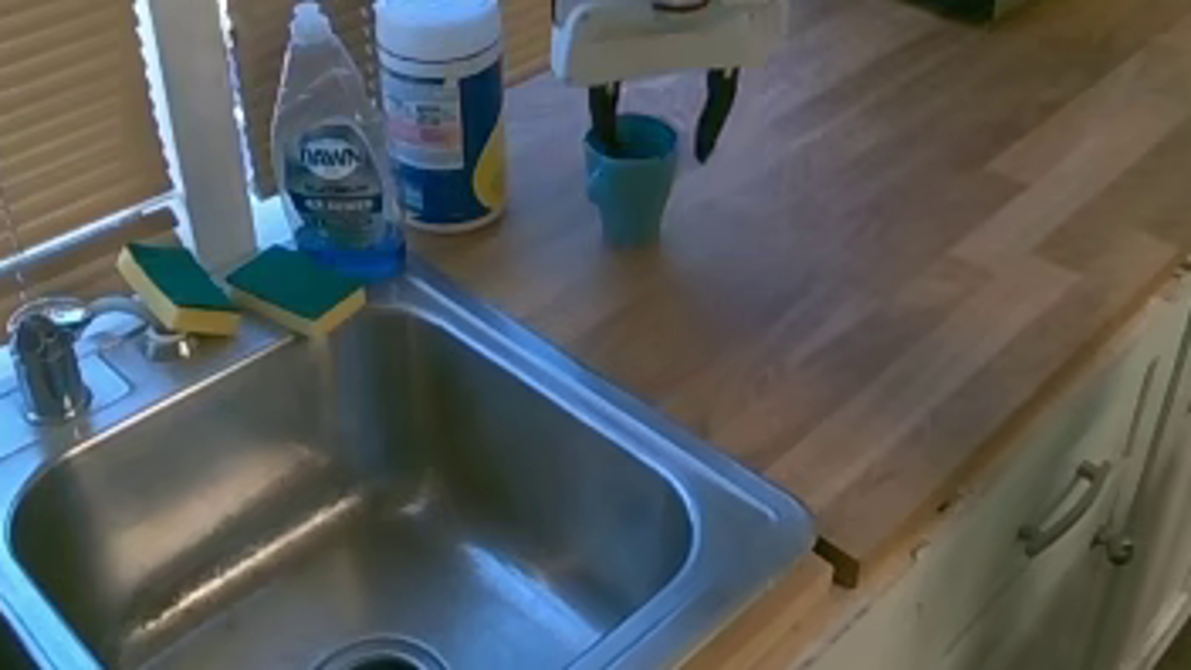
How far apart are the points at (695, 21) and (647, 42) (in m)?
0.044
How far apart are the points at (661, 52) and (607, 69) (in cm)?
4.8
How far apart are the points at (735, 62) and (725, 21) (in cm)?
4.1
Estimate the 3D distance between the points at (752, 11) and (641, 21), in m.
0.100
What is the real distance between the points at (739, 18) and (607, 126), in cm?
14.2
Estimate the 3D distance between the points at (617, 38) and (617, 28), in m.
0.008
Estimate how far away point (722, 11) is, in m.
1.116
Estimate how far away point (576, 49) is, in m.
1.085
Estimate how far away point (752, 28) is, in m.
1.131
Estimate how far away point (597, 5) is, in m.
1.071
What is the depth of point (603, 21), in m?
1.084
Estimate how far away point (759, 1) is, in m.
1.117
